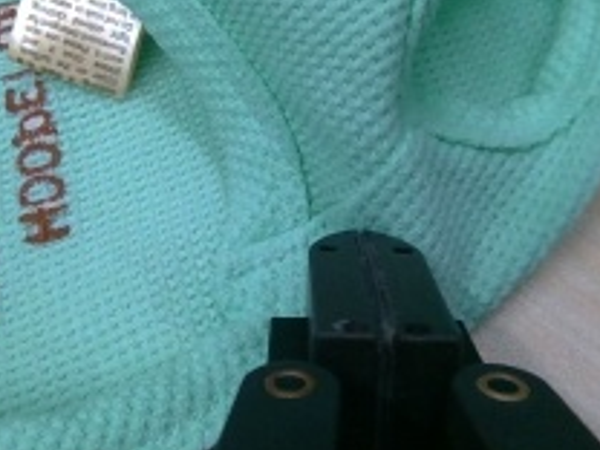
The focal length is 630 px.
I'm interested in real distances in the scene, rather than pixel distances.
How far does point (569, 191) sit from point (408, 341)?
0.05m

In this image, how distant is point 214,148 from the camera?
11.1 cm

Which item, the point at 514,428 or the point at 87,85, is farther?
the point at 87,85

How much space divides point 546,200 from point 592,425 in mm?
39

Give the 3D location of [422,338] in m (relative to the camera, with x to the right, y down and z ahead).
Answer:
(0.014, 0.013, 0.071)

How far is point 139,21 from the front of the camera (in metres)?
0.12

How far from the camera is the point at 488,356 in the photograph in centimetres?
9.8

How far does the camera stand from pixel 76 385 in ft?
0.31

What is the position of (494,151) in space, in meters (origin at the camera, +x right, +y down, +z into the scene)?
(0.032, -0.012, 0.104)

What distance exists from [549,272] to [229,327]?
53 mm

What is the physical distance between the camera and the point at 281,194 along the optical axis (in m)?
0.10

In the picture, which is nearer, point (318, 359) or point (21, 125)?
point (318, 359)

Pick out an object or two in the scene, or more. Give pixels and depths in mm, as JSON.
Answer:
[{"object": "small white care label", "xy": [76, 15], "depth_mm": 120}]

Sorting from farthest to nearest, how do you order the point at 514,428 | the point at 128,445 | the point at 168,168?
the point at 168,168 > the point at 128,445 > the point at 514,428

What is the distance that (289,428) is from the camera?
0.202 feet

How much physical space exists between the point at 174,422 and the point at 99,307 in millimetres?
22

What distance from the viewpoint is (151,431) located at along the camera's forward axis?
91 millimetres

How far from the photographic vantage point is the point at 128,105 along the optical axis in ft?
0.40
